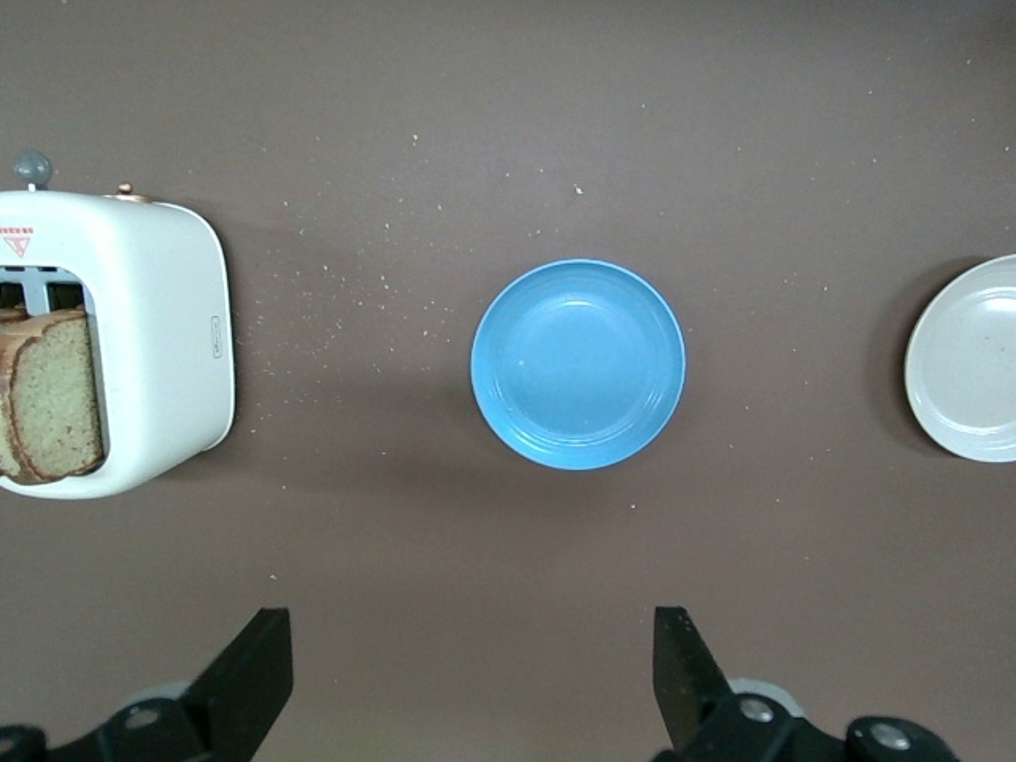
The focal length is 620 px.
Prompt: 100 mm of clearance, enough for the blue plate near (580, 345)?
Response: no

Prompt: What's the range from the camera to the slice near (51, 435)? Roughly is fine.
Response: approx. 398 mm

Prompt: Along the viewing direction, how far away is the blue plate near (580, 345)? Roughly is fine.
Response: approx. 583 mm

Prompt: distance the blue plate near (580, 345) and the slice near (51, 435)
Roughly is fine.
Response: approx. 415 mm

